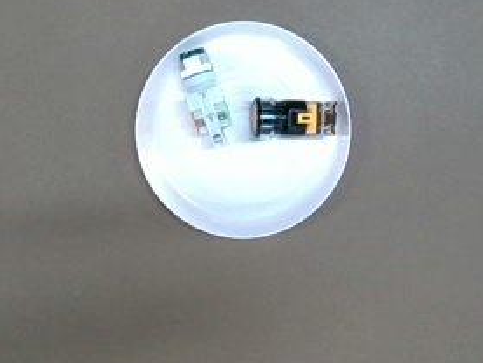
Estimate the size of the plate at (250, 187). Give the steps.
Physical size: about 18.5 cm
Edges: (244, 21), (244, 238)
Size in pixels = 238 - 21 = 217 px
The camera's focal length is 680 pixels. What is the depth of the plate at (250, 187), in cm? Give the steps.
Depth = focal length * physical size / size in pixels = 680 * 18.5 / 217 = 58.0 cm
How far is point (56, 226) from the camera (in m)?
0.611
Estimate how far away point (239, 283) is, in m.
0.613
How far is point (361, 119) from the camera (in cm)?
58.8
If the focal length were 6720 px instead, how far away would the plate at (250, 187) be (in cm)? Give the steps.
Depth = focal length * physical size / size in pixels = 6720 * 18.5 / 217 = 572.9 cm
